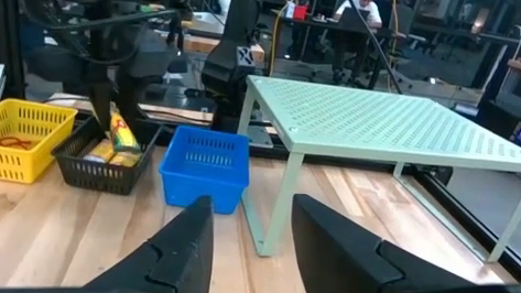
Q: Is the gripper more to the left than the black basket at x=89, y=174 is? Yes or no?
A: no
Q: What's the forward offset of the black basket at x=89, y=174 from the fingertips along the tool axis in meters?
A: 0.321 meters
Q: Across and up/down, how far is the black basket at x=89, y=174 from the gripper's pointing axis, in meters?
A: 0.185 meters left, then 0.129 meters down
